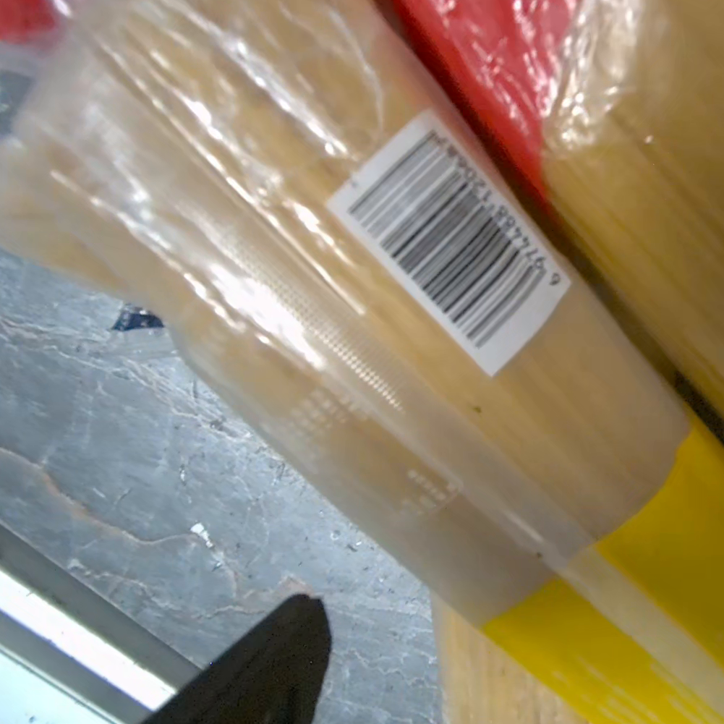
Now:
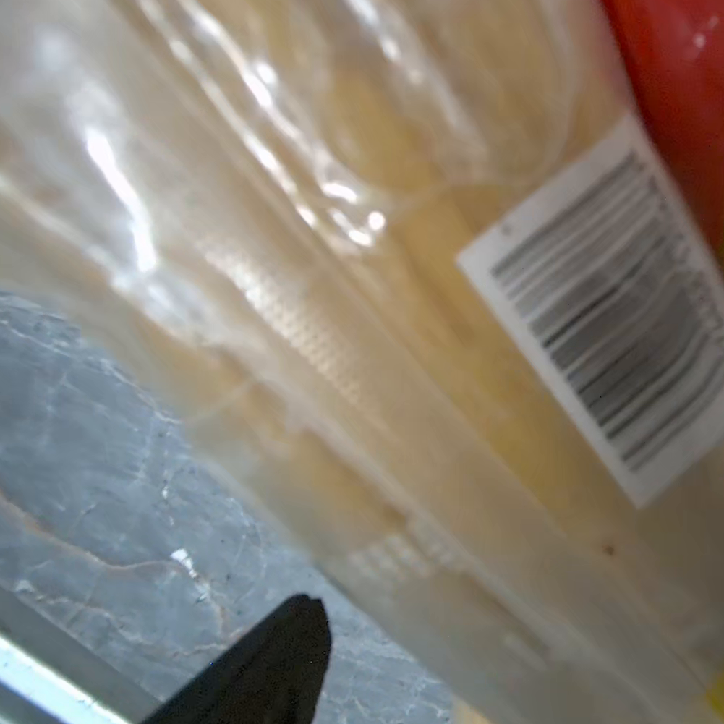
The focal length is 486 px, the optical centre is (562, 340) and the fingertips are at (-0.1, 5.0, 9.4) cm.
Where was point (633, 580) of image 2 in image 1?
[506, 436]
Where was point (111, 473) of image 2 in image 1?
[139, 462]
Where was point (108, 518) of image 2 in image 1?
[139, 500]
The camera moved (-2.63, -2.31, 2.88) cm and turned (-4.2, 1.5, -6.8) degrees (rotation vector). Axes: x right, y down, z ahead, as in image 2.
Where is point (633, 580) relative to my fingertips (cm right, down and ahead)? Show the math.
In image 1: (506, 436)
Lens distortion: small
Corrected for the turn = (506, 436) rotated by (4.2, -1.5, 6.8) degrees = (485, 392)
Parallax in y = 392 - 580 = -188 px
Pixels from centre = 392 - 340 = 52 px
Depth = (focal length · move down - pixels from centre · move ahead) / parallax = (486 · (-2.31) - 52 · 2.88) / (-188) = (-1122.66 - 149.76) / (-188) = -1272.42 / (-188) = 6.8 cm
Right of the camera ≈ 1.0 cm
Down from the camera ≈ 3.1 cm
Offset = (right, down, depth) - fingertips = (1.0, 3.1, 6.8) - (-0.1, 5.0, 9.4) = (1.1, -1.9, -2.6) cm
Between the fingers? no
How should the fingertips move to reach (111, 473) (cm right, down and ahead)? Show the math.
In image 1: (139, 462)
Lens distortion: small
Corrected for the turn = (139, 462) rotated by (4.2, -1.5, 6.8) degrees = (112, 375)
Parallax in y = 375 - 473 = -98 px
Pixels from centre = 375 - 340 = 35 px
Depth = (focal length · move down - pixels from centre · move ahead) / parallax = (486 · (-2.31) - 35 · 2.88) / (-98) = (-1122.66 - 100.8) / (-98) = -1223.46 / (-98) = 12.5 cm
Right of the camera ≈ -11.6 cm
Down from the camera ≈ 3.2 cm
Offset = (right, down, depth) - fingertips = (-11.6, 3.2, 12.5) - (-0.1, 5.0, 9.4) = (-11.5, -1.8, 3.1) cm
Between the fingers? no
